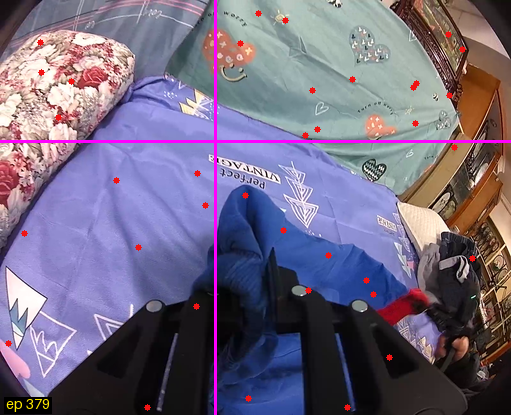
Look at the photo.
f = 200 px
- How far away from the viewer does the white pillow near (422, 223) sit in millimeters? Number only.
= 647
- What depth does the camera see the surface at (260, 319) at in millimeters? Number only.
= 74
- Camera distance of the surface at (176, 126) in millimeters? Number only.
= 395
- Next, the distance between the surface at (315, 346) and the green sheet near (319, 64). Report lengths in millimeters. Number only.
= 617
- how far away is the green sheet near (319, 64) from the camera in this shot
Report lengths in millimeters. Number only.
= 441
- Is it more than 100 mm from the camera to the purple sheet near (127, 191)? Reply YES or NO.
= YES.
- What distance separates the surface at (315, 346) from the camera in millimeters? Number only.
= 47
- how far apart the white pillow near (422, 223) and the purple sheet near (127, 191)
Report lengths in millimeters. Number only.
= 1032
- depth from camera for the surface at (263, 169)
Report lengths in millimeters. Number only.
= 443
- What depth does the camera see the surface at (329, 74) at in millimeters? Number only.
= 465
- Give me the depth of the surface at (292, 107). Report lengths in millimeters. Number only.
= 546
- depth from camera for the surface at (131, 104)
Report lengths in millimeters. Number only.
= 374
